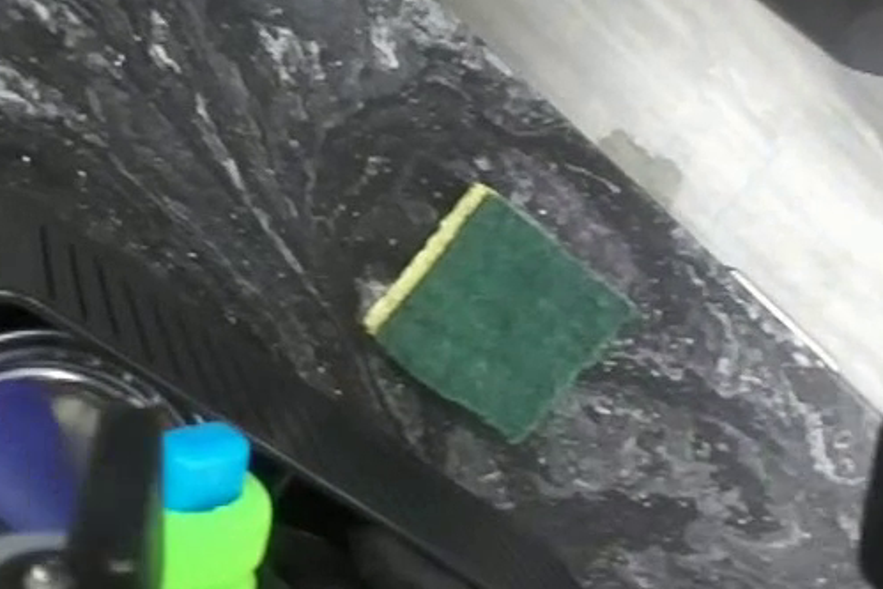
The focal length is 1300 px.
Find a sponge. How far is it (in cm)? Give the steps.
Position in the image: (501, 313)
Edges: (433, 389), (558, 243)
Apparent size = sqrt((558 - 433)^2 + (389 - 243)^2) = 192 px
Actual size: about 7.2 cm
Depth = focal length * actual size / apparent size = 1300 * 7.2 / 192 = 48.8 cm
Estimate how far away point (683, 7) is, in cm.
145.7
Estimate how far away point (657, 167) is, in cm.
150.7
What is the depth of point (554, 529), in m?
0.539
